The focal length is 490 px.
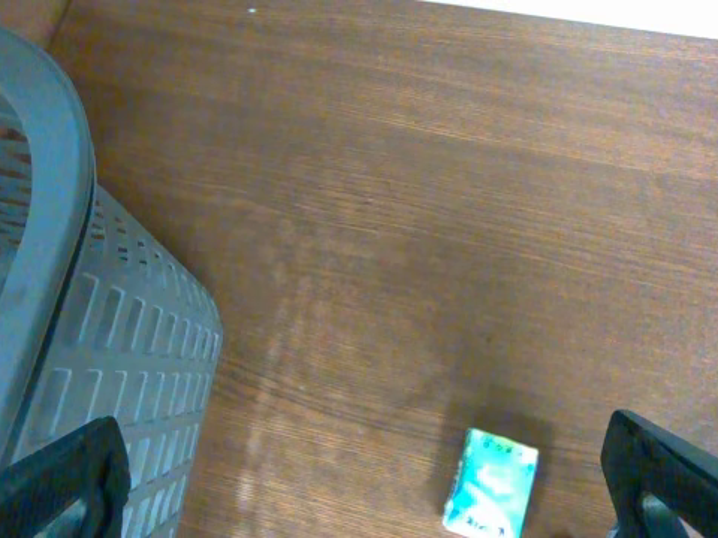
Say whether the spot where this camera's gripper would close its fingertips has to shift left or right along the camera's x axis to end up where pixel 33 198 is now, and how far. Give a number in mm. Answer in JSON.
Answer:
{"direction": "left", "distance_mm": 106}

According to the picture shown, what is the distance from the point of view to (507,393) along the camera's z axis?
389mm

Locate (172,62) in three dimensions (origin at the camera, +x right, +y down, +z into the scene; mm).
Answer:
(-195, -217, 511)

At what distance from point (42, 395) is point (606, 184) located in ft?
1.43

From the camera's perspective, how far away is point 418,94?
1.540ft

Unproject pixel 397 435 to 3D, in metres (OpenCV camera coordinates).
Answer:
(0.031, 0.134, 0.390)

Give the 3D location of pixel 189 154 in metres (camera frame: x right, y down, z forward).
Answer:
(-0.166, -0.112, 0.479)

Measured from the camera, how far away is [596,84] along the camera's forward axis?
452mm

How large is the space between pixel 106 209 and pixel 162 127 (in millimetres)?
307

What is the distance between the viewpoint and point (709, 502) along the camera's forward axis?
67 mm

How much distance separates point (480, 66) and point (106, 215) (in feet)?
1.26

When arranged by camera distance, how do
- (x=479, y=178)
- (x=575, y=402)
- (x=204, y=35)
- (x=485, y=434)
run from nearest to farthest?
(x=485, y=434)
(x=575, y=402)
(x=479, y=178)
(x=204, y=35)

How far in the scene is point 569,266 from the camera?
411mm

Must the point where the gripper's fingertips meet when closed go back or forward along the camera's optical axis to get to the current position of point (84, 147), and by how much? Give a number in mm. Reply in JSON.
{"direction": "forward", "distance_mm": 67}

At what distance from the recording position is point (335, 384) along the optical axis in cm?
40.6

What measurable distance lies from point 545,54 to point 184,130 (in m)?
0.36

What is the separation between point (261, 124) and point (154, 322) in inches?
10.74

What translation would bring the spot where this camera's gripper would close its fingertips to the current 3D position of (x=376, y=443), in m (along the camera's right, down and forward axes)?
(0.013, 0.106, 0.295)

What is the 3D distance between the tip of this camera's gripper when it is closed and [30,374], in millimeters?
113

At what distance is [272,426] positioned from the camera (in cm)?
40.2

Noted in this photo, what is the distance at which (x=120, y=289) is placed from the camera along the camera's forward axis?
223 mm

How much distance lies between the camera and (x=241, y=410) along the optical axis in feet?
1.34

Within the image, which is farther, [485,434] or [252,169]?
[252,169]

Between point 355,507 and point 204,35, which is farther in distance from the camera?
point 204,35

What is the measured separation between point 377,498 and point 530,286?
0.21 metres

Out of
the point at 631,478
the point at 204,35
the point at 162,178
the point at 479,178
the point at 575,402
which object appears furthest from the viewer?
the point at 204,35

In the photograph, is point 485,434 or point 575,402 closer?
point 485,434
